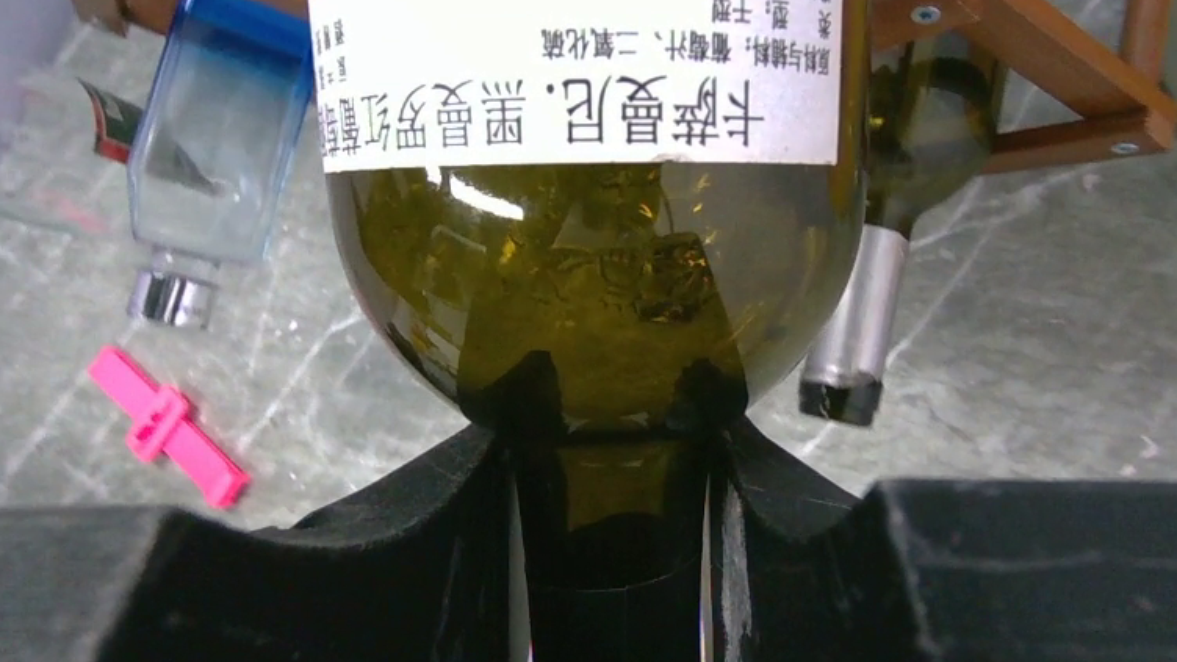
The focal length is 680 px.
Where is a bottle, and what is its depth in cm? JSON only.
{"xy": [595, 158], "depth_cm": 6.6}
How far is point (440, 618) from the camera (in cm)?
7.1
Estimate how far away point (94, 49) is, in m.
0.547
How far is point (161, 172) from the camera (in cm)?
29.5
